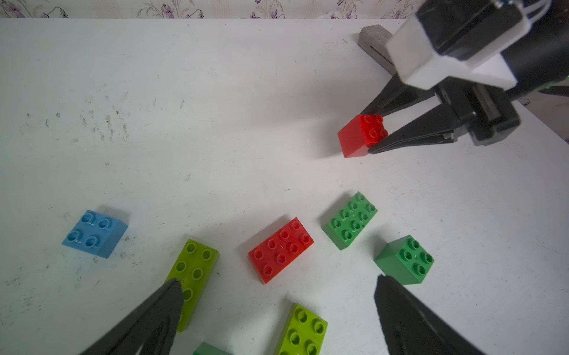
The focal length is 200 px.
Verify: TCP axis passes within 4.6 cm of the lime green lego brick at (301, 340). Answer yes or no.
no
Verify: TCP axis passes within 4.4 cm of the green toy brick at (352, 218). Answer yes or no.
no
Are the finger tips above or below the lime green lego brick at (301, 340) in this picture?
above
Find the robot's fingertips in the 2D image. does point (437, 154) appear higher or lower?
higher
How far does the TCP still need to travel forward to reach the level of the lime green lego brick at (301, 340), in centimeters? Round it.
3 cm
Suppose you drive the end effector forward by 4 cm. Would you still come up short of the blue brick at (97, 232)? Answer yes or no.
yes
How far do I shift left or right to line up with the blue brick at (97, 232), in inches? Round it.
7 in to the left
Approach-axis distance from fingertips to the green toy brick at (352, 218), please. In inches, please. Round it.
5 in
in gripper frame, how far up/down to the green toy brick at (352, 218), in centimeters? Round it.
6 cm down
